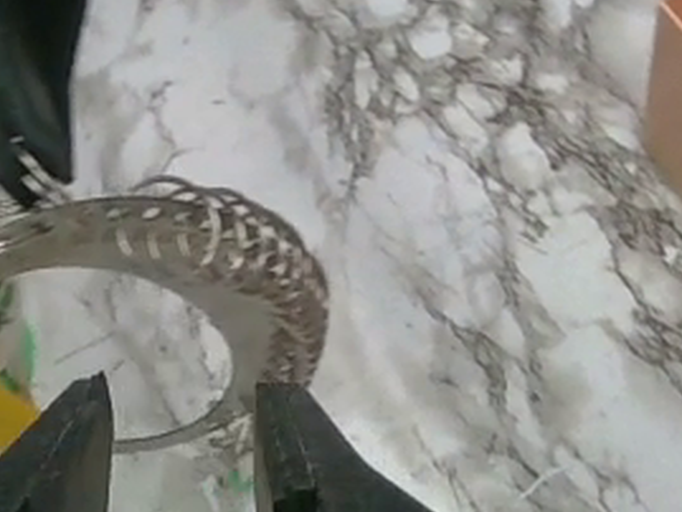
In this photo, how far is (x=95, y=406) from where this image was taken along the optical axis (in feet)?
0.414

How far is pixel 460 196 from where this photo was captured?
48.4 cm

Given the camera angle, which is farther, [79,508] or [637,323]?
[637,323]

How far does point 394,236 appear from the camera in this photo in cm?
47.6

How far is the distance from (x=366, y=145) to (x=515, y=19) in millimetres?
109

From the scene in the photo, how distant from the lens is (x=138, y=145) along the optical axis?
533 millimetres

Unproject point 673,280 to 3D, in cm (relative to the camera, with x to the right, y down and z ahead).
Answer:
(14.0, 1.0, 44.3)

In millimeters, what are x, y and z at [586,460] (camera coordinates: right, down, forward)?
(96, 81, 405)

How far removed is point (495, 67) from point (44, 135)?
0.367 metres

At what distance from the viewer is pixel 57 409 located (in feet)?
0.407

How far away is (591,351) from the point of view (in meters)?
0.430

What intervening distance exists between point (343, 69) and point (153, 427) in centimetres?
22.0

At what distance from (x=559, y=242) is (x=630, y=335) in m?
0.055

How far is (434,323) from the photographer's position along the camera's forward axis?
44.8cm

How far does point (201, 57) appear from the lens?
0.562 meters

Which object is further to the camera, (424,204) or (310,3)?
(310,3)

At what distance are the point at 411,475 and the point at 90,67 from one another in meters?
0.310

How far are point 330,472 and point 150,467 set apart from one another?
344 millimetres

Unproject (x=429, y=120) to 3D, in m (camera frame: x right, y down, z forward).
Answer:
(0.043, -0.068, 0.511)

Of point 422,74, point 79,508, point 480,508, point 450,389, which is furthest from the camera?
point 422,74

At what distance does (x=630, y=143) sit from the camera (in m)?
0.486

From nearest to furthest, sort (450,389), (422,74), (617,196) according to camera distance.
(450,389), (617,196), (422,74)

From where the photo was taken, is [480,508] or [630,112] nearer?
[480,508]
